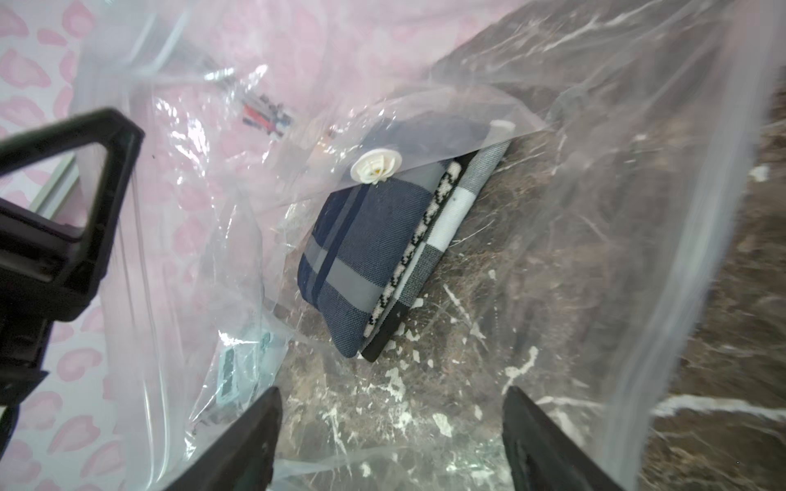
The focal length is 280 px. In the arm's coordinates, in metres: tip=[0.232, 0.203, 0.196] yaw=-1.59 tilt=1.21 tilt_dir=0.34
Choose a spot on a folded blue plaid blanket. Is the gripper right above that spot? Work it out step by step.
Folded blue plaid blanket: at (373, 255)
Spot straight below the gripper: (555, 430)
Offset right in the image: about -0.121 m
Offset up in the image: about 0.158 m
Image right, in the arm's axes = (cos(yaw), sin(yaw)) = (cos(-1.59), sin(-1.59)) = (-0.019, -1.000)
Image up, in the arm's axes = (-sin(yaw), cos(yaw)) = (1.000, -0.019)
Move = offset right * image right + offset up * image up = -0.121 * (-0.019, -1.000) + 0.158 * (1.000, -0.019) = (0.160, 0.118) m
Goal = tip + move = (0.232, 0.203) + (0.160, 0.118) = (0.392, 0.321) m
Length of the move = sqrt(0.160^2 + 0.118^2) = 0.199 m
Lined up (within 0.02 m)? 0.199 >= 0.02, so no
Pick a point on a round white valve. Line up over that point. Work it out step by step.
Round white valve: at (376, 167)
Spot straight below the gripper: (555, 430)
Offset right in the image: about -0.072 m
Offset up in the image: about 0.217 m
Image right, in the arm's axes = (cos(yaw), sin(yaw)) = (cos(-1.59), sin(-1.59)) = (-0.019, -1.000)
Image up, in the arm's axes = (-sin(yaw), cos(yaw)) = (1.000, -0.019)
Move = offset right * image right + offset up * image up = -0.072 * (-0.019, -1.000) + 0.217 * (1.000, -0.019) = (0.218, 0.068) m
Goal = tip + move = (0.232, 0.203) + (0.218, 0.068) = (0.450, 0.271) m
Length of the move = sqrt(0.218^2 + 0.068^2) = 0.228 m
Lined up to begin with (within 0.02 m)? 0.228 >= 0.02, so no
